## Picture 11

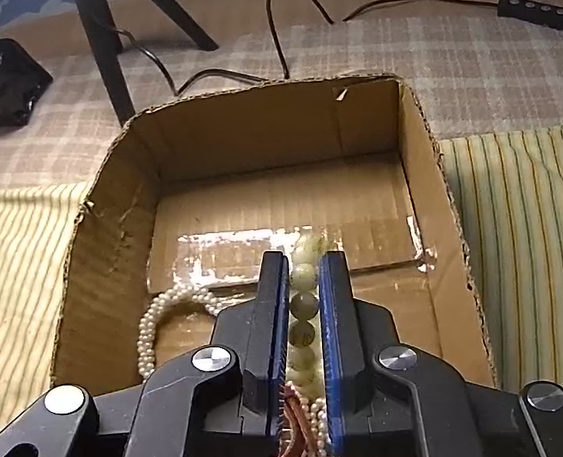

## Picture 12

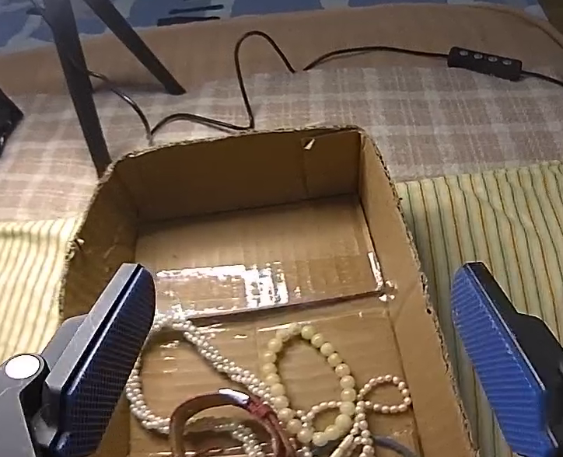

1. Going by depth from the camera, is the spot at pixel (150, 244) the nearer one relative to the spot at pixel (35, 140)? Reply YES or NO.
YES
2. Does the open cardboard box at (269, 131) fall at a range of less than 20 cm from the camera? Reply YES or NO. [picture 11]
NO
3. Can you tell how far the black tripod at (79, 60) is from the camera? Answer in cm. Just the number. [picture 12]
33.1
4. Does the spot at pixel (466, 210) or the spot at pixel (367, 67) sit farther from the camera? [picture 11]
spot at pixel (367, 67)
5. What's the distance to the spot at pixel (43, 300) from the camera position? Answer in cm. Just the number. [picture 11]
28.9
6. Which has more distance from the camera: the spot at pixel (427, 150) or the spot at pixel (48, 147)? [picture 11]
spot at pixel (48, 147)
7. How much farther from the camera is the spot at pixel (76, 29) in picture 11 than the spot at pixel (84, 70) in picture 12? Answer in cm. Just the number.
13.4
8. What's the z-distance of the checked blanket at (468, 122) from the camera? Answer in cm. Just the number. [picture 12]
35.5
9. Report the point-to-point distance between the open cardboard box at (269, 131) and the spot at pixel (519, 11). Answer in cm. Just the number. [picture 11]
24.1
